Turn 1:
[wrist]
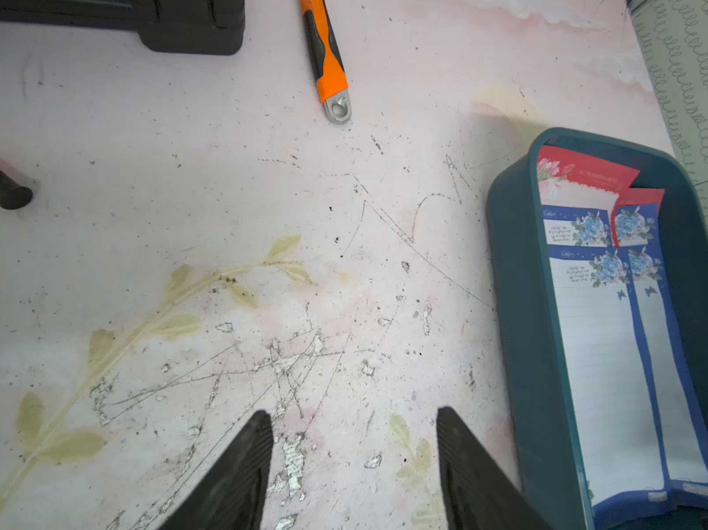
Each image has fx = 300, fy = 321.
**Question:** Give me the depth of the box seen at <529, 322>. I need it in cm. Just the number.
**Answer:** 24.9

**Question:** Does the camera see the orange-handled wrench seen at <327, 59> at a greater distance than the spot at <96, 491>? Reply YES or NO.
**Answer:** YES.

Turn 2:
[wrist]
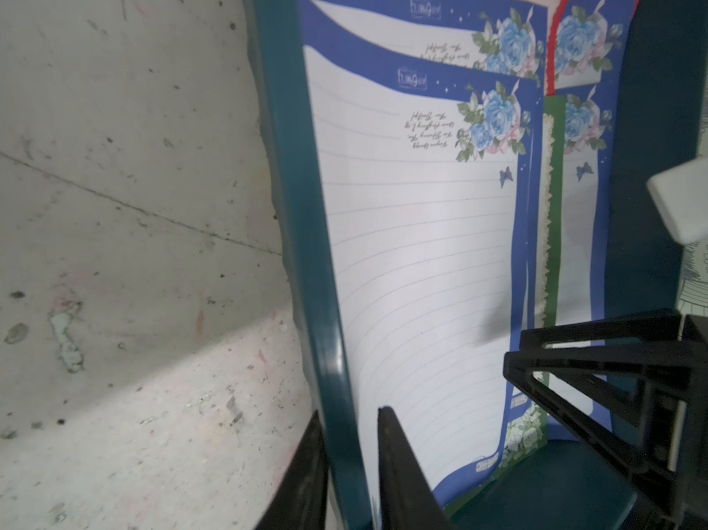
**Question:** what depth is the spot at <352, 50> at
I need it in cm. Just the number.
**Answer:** 11.3

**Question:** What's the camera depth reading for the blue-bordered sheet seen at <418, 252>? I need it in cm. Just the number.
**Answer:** 14.6

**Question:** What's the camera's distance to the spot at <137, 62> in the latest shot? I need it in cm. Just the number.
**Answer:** 9.6

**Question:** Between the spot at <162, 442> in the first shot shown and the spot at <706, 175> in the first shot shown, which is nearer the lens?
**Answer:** spot at <162, 442> in the first shot shown

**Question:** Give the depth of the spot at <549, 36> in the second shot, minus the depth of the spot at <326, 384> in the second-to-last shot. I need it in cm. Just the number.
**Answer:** -6.1

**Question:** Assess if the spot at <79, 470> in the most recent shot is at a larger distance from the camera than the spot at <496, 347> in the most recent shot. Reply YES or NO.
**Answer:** NO.

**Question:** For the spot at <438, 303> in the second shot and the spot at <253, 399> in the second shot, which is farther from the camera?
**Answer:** spot at <438, 303> in the second shot

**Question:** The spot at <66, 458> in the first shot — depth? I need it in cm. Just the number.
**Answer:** 17.0

